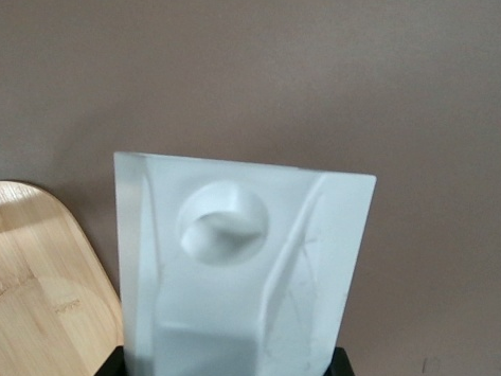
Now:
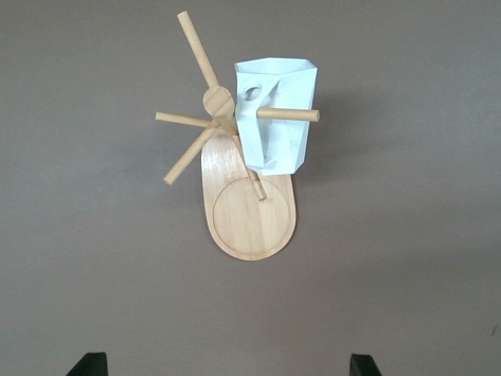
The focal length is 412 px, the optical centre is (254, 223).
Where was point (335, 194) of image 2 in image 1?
hidden
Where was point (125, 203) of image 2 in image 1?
out of view
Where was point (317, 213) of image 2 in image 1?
hidden
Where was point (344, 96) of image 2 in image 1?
[147, 110]
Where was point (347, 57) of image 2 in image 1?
[134, 46]
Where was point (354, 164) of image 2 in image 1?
hidden
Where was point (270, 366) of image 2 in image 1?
out of view
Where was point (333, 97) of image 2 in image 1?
[129, 116]
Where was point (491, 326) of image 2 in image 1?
[421, 362]
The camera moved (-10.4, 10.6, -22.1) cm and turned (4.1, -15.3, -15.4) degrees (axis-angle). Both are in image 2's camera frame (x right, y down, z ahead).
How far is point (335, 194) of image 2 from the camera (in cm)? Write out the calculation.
In image 1: hidden, so can't triangulate
Depth ≈ 63.3 cm
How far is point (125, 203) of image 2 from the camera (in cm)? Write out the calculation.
In image 1: out of view, so can't triangulate
Depth ≈ 64.7 cm
